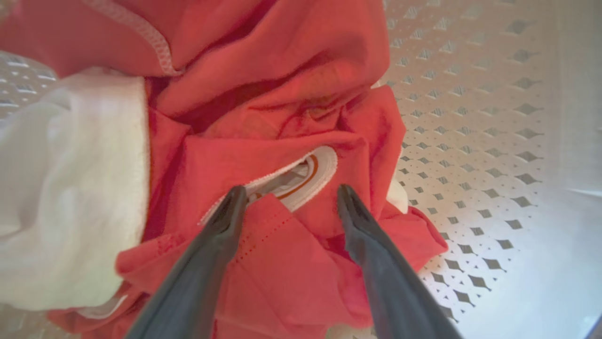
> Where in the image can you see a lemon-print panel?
no lemon-print panel in view
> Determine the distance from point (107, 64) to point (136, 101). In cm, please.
2 cm
